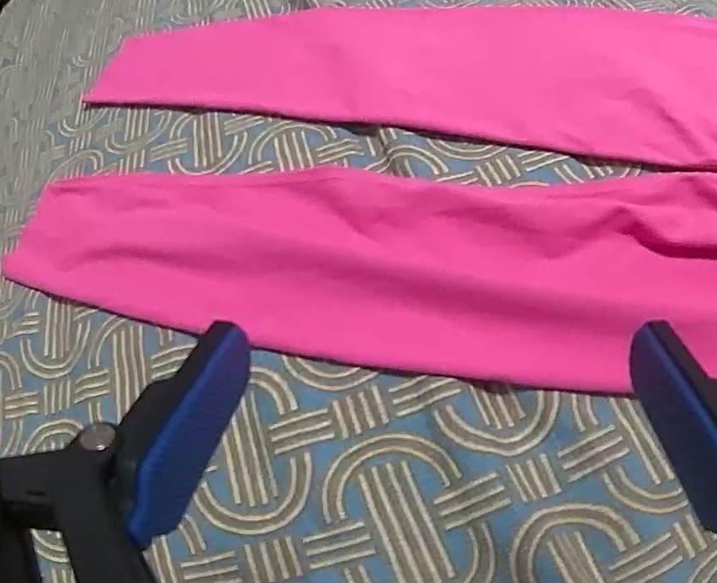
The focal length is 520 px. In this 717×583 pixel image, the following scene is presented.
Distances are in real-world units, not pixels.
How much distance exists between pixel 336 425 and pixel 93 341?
16.7 centimetres

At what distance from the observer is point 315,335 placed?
10.57 inches

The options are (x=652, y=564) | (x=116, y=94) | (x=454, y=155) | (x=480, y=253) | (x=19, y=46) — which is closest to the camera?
(x=652, y=564)

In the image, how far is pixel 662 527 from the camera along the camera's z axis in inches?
7.22

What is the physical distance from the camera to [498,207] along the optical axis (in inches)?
10.84

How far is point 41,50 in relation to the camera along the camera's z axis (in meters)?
0.515

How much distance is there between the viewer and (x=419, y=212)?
0.950 feet

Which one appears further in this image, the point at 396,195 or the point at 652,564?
the point at 396,195

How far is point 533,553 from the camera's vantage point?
0.637 feet

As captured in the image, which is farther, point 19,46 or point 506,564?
point 19,46

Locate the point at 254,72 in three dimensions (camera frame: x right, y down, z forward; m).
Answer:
(-0.091, -0.176, 0.396)

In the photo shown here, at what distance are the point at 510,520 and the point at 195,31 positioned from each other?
48.2cm

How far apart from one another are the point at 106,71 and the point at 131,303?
288 mm

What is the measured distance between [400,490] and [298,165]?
21.7 centimetres

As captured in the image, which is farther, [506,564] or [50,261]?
[50,261]

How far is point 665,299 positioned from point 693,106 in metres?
0.165

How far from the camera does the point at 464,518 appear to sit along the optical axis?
0.209 metres

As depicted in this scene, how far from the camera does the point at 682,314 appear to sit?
220mm

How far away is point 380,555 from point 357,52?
35.3cm

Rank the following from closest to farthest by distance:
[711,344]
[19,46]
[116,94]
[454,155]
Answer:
1. [711,344]
2. [454,155]
3. [116,94]
4. [19,46]

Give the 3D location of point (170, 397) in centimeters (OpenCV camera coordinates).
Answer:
(-3.7, 2.1, 9.5)

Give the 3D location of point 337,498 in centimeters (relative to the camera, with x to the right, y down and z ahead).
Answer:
(-1.2, 9.5, 22.5)

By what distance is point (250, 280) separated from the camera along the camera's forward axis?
0.965 ft
